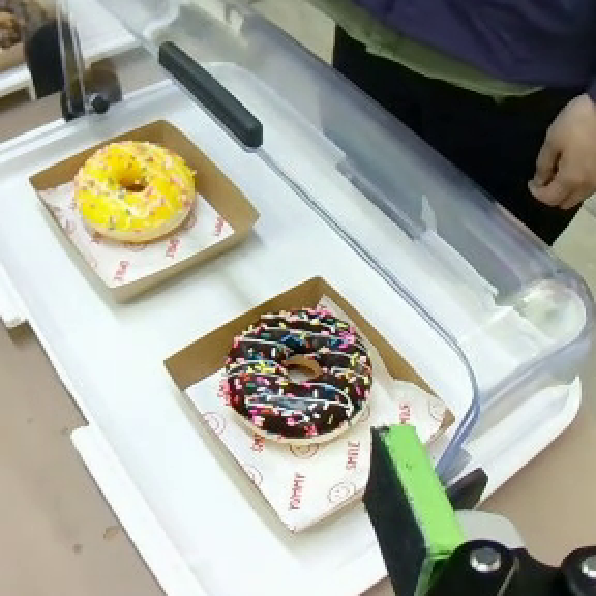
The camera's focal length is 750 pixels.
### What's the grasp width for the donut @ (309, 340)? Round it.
Width-wise, the donut @ (309, 340) comes in at 4 inches.

